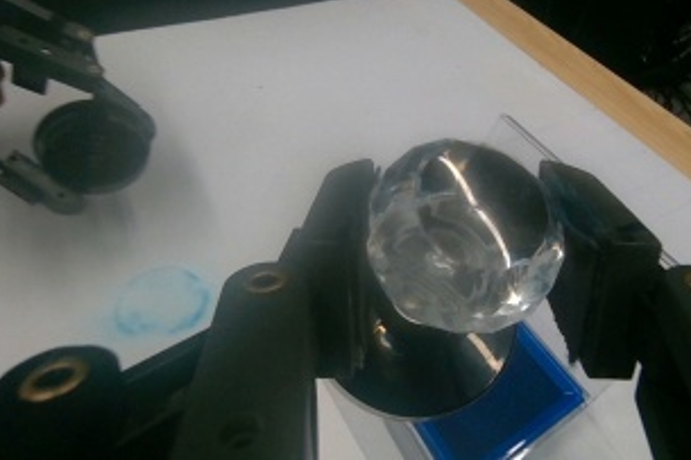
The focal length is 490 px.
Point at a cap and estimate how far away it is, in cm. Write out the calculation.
Position in the image: (89, 146)
Endpoints: (63, 185), (112, 117)
Span in pixels = √((112 − 63)² + (185 − 117)²) = 84 px
True span ≈ 4.4 cm
Depth = focal length × true span / span in pixels = 490 × 4.4 / 84 = 25.7 cm
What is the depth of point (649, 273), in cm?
7.6
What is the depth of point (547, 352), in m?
0.262
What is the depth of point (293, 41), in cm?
47.6
